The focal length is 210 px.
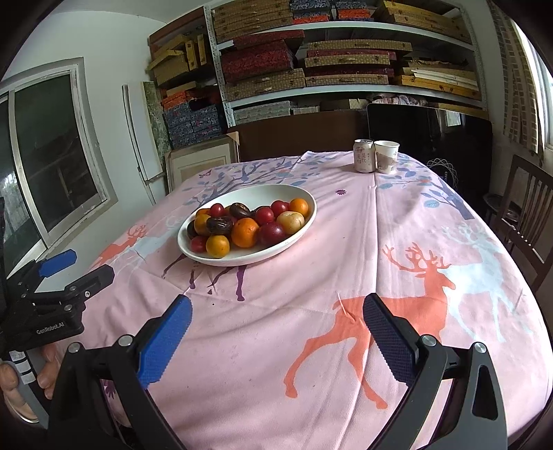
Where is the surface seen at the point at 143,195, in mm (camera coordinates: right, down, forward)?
(-1026, -307, 1366)

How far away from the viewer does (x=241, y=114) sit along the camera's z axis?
1.299 meters

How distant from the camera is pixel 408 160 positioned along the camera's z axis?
579 millimetres

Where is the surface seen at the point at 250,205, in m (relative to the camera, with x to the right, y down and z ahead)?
(-0.060, -0.066, 0.459)

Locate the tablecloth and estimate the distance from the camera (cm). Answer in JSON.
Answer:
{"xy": [311, 346], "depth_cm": 18.7}

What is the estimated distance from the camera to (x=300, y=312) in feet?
0.738

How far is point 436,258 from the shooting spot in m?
0.242

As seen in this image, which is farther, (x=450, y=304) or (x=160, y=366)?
(x=450, y=304)

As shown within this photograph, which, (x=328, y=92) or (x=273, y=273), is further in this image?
(x=328, y=92)

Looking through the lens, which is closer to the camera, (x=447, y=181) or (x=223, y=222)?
(x=223, y=222)

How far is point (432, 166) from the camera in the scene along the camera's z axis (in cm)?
102.2

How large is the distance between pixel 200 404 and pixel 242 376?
0.051 m

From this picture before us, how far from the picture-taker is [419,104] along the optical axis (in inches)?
39.47

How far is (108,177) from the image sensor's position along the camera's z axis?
1.055 meters

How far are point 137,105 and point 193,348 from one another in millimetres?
1751

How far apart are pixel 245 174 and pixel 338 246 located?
0.500 metres

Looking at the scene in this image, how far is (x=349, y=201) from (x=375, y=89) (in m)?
1.118

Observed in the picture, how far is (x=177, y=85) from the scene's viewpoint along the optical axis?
1.338 metres
